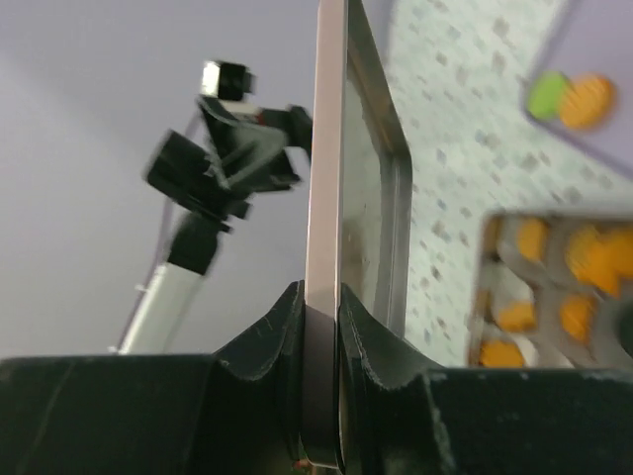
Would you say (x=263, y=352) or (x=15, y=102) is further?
(x=15, y=102)

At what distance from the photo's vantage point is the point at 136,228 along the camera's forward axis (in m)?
0.772

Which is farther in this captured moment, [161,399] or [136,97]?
[136,97]

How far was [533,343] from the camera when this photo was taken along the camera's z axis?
379 millimetres

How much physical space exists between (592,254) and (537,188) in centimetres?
12.2

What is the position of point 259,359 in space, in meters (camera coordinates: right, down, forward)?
(-0.013, 0.022, 0.075)

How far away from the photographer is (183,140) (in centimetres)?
45.1

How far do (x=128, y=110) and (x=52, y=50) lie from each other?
147mm

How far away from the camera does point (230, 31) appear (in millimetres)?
752

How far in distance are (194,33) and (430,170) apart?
0.516m

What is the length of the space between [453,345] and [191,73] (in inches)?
26.60

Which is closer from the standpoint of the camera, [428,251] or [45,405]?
[45,405]

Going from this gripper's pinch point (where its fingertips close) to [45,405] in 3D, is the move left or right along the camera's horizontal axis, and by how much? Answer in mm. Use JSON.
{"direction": "left", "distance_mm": 21}

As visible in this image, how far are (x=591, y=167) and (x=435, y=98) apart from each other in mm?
333

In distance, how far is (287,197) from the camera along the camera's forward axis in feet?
2.786

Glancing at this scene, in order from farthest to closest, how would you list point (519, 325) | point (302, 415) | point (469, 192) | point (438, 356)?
point (438, 356)
point (469, 192)
point (519, 325)
point (302, 415)

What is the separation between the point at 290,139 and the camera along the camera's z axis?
17.71 inches

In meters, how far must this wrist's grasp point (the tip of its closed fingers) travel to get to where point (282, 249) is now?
0.726

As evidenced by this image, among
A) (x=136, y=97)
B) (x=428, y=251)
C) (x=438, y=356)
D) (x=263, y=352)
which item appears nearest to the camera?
(x=263, y=352)

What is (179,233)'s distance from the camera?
47.4cm

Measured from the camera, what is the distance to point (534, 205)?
433 mm

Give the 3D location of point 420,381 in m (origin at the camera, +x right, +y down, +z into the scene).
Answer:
(0.009, 0.012, 0.035)

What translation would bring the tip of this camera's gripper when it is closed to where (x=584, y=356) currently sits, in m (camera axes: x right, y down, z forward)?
(0.222, 0.078, 0.178)

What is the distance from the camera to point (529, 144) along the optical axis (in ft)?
1.462

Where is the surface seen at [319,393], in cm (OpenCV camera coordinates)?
(-0.1, 4.1, 10.8)

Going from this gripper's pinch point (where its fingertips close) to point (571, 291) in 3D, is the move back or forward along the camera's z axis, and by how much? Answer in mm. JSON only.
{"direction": "forward", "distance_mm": 195}

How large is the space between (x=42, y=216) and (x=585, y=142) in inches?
33.71
